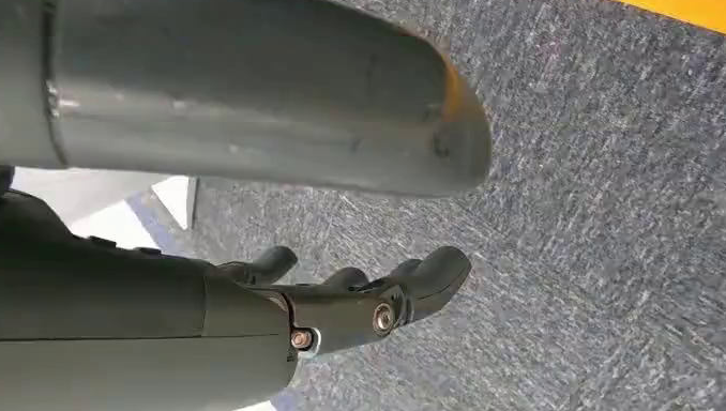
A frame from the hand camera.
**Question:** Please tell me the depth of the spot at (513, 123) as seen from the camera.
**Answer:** 60.3 cm

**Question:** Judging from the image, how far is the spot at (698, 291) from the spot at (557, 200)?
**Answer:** 17.1 cm

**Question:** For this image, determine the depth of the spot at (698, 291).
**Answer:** 49.0 cm

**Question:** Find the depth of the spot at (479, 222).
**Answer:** 66.2 cm

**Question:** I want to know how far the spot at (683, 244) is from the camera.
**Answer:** 49.4 cm

